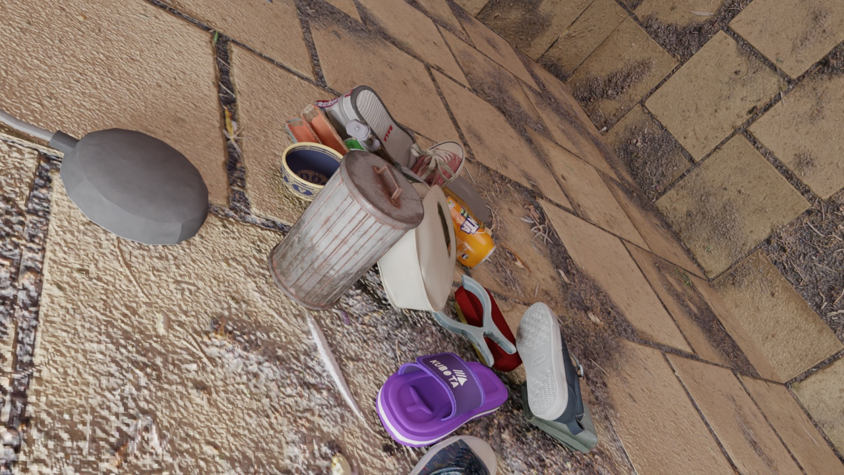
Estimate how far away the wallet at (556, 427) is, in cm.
102.7
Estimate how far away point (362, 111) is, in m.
1.16
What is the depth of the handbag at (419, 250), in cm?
97.6
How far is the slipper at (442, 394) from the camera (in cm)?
85.2
